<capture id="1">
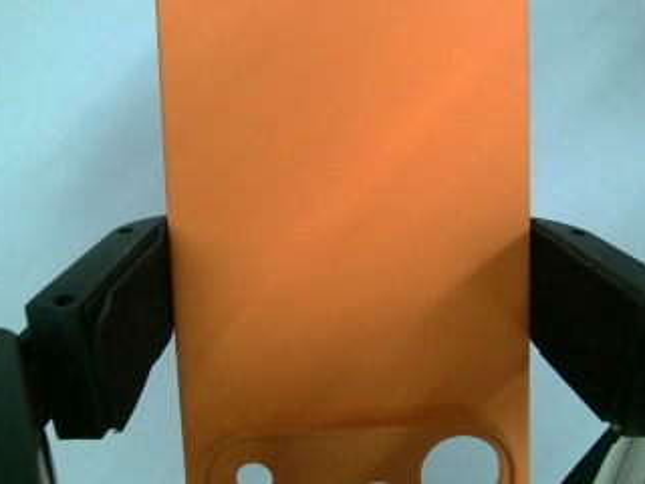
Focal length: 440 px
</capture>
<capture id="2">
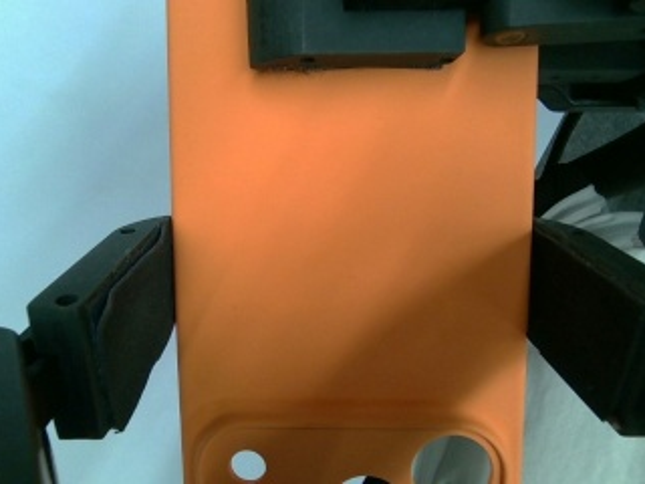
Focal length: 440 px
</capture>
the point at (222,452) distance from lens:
8.9 centimeters
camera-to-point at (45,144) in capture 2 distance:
18.3 centimeters
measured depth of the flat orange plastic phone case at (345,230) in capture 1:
8.3 centimeters
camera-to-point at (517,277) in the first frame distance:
8.6 centimeters
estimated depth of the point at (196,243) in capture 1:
8.3 centimeters
